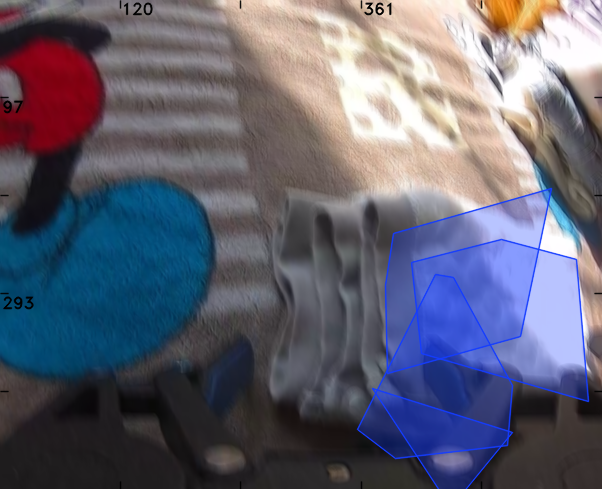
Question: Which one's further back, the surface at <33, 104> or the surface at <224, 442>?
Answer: The surface at <33, 104>.

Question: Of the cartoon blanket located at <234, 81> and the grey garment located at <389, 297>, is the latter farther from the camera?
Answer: No.

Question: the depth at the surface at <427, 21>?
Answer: 40 centimeters.

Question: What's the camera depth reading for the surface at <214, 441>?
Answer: 6 centimeters.

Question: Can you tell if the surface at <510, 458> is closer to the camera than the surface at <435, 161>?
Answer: Yes.

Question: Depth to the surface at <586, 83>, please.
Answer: 33 centimeters.

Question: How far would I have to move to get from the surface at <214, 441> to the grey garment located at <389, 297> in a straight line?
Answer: 10 centimeters.

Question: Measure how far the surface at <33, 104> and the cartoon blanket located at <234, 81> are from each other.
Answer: 12 centimeters.

